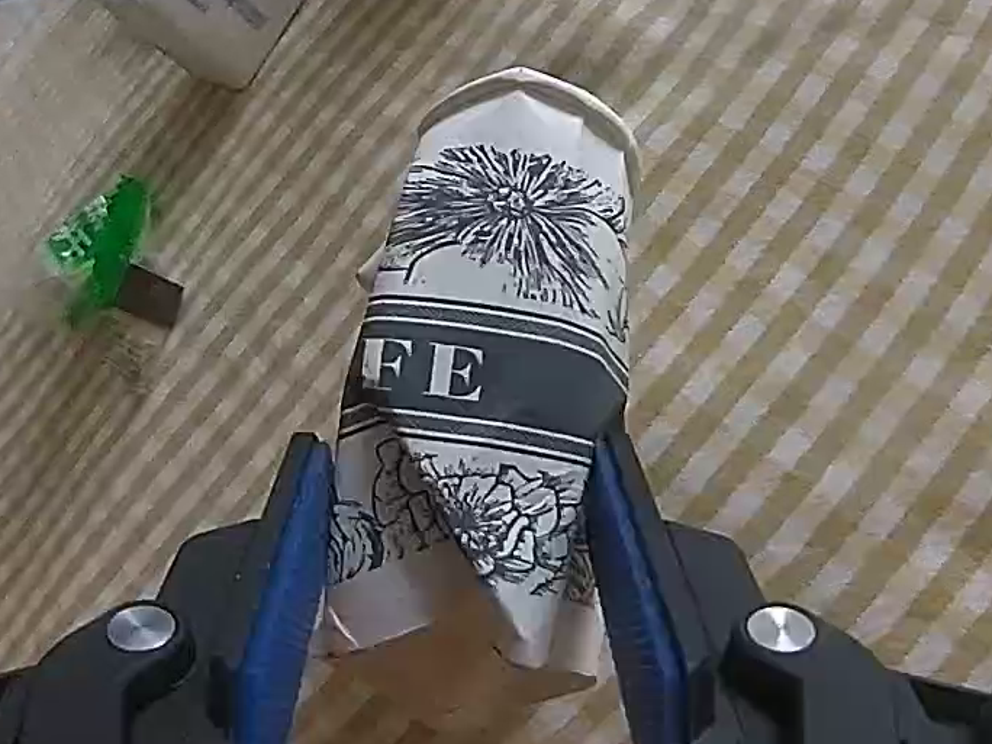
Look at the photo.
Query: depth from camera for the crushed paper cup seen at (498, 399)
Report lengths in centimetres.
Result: I'd estimate 11.5cm.
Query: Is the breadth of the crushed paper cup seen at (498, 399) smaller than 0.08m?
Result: yes
